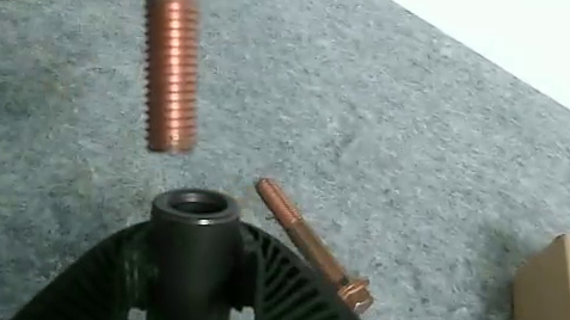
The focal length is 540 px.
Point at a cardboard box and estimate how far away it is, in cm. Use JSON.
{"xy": [551, 284], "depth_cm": 23.4}
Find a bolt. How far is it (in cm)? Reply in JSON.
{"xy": [353, 290], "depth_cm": 22.1}
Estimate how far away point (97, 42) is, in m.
0.30
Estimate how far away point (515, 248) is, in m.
0.29
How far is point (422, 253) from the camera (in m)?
0.27
